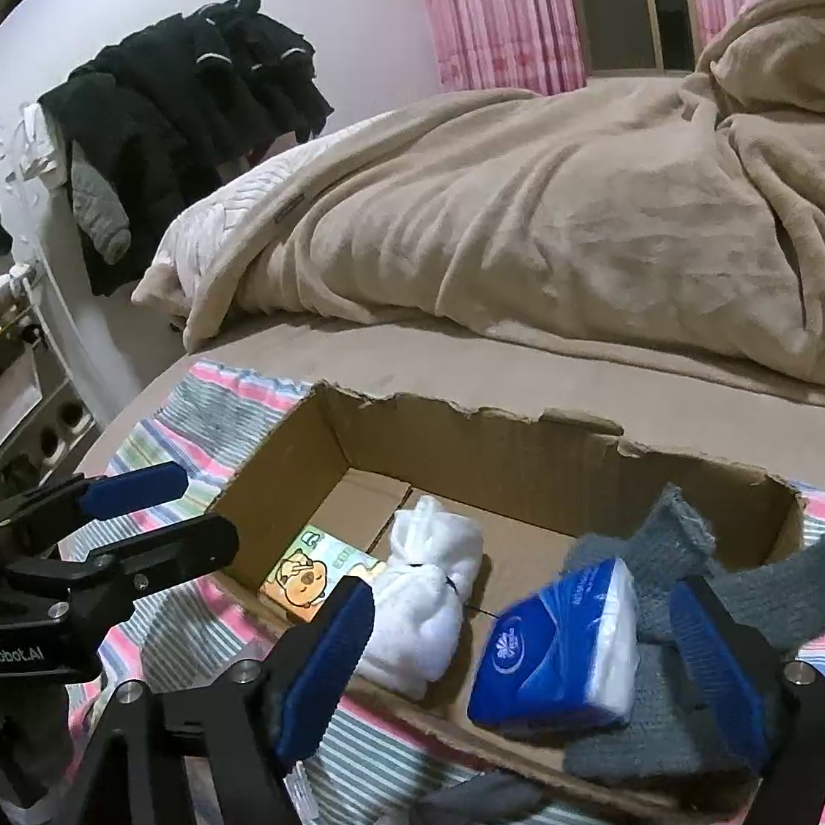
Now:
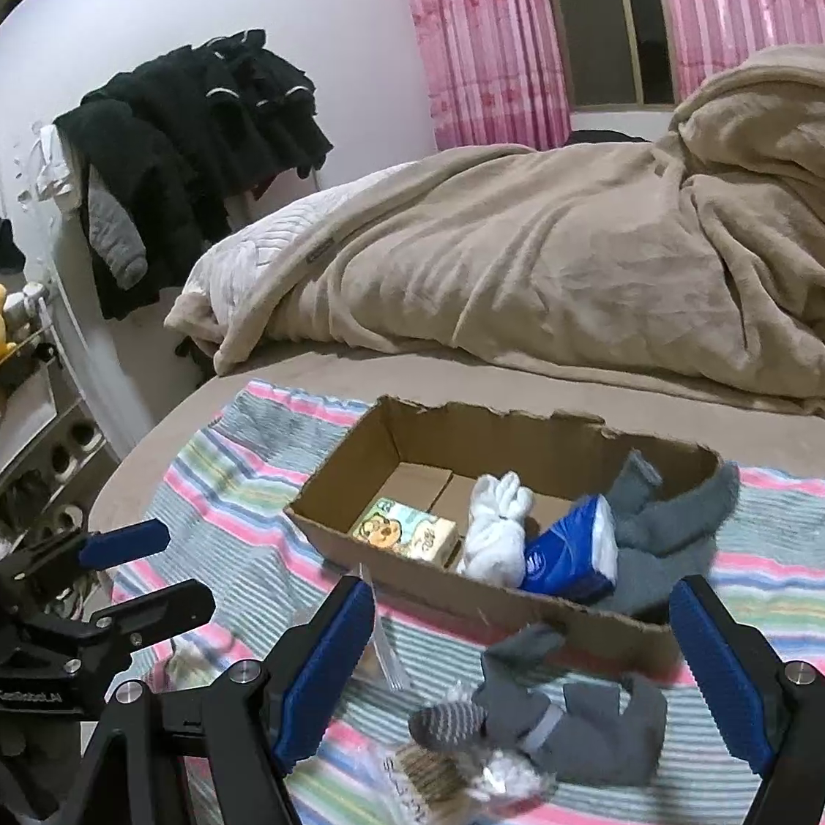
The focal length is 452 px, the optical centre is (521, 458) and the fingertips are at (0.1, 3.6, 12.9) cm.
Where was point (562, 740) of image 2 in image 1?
out of view
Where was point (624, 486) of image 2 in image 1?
[652, 540]
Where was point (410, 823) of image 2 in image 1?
out of view
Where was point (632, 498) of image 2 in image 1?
[666, 562]
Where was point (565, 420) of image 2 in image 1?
[561, 425]
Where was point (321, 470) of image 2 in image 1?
[232, 485]
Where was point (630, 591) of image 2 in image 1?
[652, 725]
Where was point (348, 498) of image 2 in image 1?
[275, 521]
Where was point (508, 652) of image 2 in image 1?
[452, 805]
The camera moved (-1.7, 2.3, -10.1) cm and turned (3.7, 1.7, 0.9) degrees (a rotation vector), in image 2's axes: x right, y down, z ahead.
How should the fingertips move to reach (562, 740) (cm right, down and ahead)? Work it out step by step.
Same point in image 1: out of view, so can't triangulate
Estimated depth ≈ 17.2 cm
Right of the camera ≈ 1.8 cm
Down from the camera ≈ 12.6 cm
Offset = (right, down, depth) - fingertips = (1.8, 12.6, 17.2) - (0.1, 3.6, 12.9) = (1.7, 9.0, 4.3) cm
If I closed now, would that point be between the fingertips? no
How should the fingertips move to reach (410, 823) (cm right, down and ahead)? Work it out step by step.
Same point in image 1: out of view, so can't triangulate
Estimated depth ≈ 15.6 cm
Right of the camera ≈ -5.3 cm
Down from the camera ≈ 17.3 cm
Offset = (right, down, depth) - fingertips = (-5.3, 17.3, 15.6) - (0.1, 3.6, 12.9) = (-5.4, 13.7, 2.7) cm
If I closed now, would that point be between the fingertips? no
